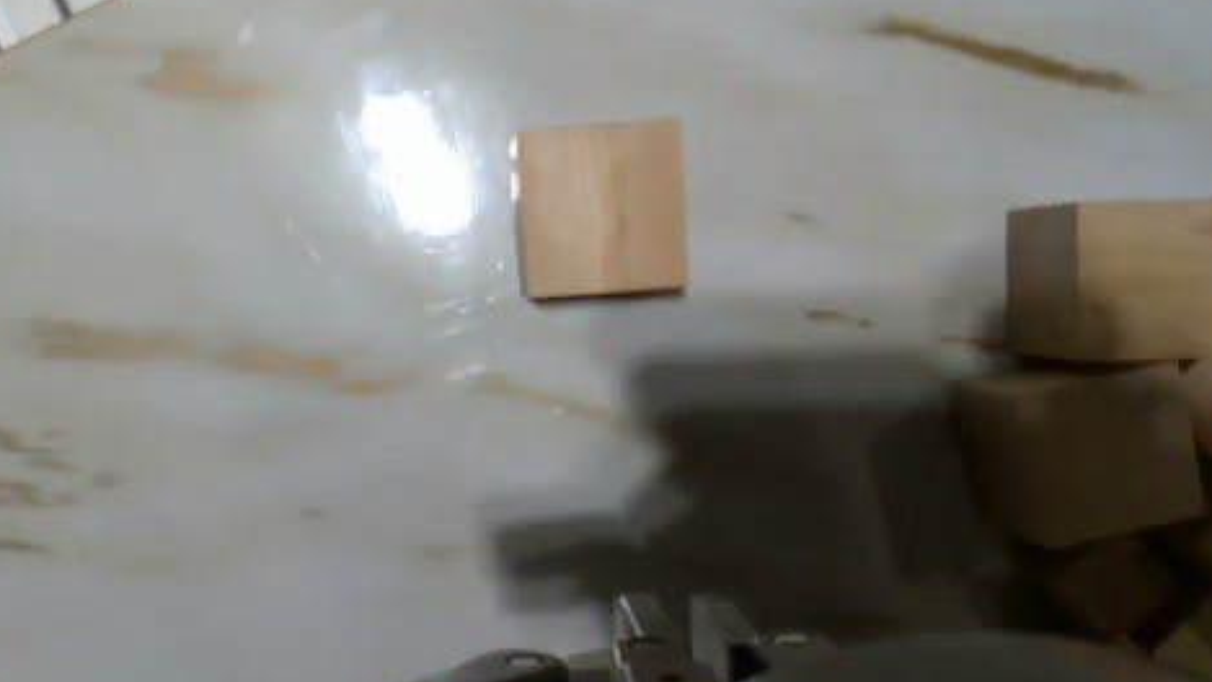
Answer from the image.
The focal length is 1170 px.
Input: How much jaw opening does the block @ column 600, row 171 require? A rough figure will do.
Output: 5cm
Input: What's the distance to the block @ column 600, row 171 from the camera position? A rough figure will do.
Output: 34cm
